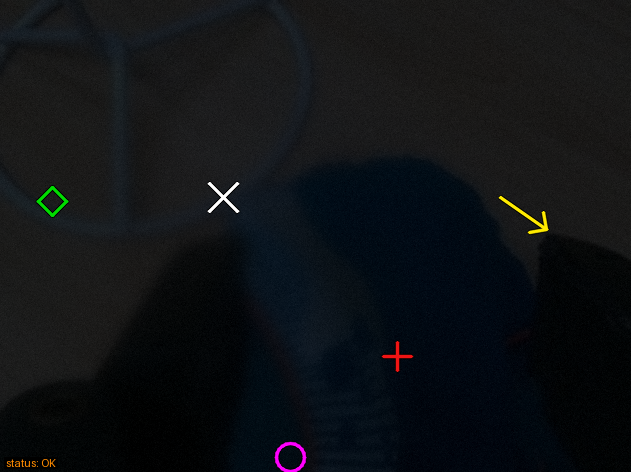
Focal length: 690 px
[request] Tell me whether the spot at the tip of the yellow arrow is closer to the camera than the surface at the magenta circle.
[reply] No
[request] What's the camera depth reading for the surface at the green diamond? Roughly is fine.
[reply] 0.27 meters
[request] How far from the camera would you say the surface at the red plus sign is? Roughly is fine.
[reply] 0.15 meters
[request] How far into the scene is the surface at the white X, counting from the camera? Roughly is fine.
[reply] 0.26 meters
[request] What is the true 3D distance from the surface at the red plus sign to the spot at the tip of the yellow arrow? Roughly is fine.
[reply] 0.12 meters
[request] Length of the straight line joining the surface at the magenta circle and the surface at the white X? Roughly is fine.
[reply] 0.11 meters
